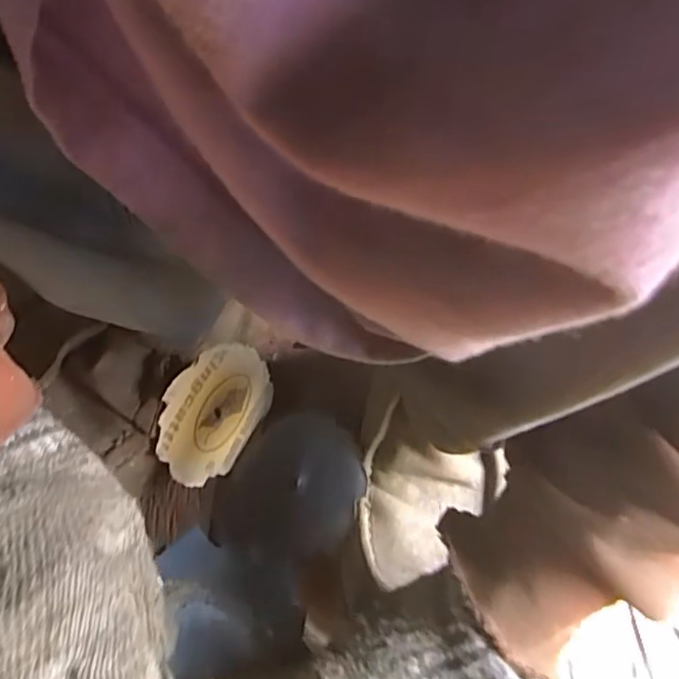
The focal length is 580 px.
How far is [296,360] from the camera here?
53.5 cm

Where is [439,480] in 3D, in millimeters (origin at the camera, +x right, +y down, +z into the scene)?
(64, 91, 405)

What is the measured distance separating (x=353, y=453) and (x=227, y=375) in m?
0.104

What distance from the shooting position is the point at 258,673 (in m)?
0.279

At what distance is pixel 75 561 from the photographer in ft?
0.751

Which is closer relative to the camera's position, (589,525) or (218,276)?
(218,276)

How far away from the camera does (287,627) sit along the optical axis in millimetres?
320

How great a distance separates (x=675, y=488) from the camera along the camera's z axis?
23.1 cm

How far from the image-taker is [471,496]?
1.338 feet

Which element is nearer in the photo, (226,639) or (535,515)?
(535,515)

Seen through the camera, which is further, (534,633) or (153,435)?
(153,435)

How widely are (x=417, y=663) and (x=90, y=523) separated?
0.146 meters

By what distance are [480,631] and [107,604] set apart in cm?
14.7

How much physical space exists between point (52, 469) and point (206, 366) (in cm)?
14.7

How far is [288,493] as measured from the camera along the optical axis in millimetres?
412

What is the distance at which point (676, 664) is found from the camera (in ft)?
1.382

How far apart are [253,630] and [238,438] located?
153 millimetres

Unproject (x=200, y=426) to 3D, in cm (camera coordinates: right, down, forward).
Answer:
(-10.0, 5.9, 41.0)

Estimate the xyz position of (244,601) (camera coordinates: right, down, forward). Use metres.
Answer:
(-0.052, 0.136, 0.322)

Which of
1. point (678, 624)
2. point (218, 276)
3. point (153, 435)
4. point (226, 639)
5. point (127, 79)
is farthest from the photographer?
point (678, 624)

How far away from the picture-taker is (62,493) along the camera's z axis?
0.821 feet

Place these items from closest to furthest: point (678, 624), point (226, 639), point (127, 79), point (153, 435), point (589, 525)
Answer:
point (127, 79)
point (589, 525)
point (226, 639)
point (153, 435)
point (678, 624)

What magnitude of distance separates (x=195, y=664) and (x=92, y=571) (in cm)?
10.0
